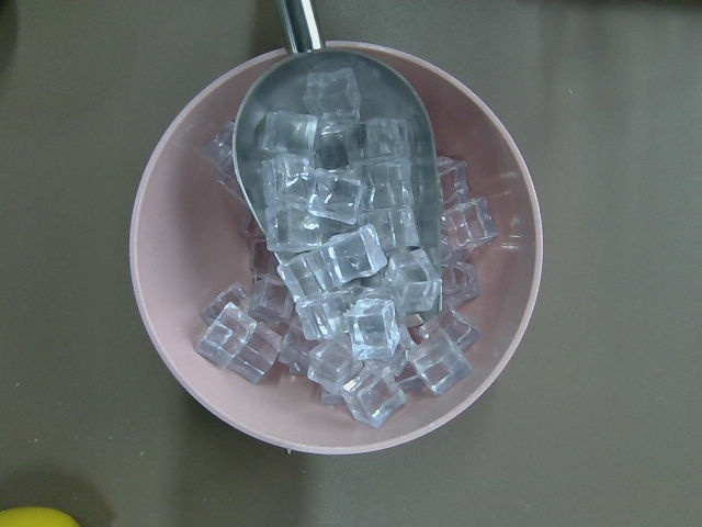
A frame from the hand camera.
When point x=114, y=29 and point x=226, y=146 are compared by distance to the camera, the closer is point x=226, y=146.
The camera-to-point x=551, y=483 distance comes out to 33.1 cm.
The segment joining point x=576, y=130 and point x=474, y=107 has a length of 12.8 cm.
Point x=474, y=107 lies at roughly 25.0 cm from the camera.
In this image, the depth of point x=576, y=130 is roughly 34.0 cm.
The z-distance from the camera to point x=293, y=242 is 25.8 cm.
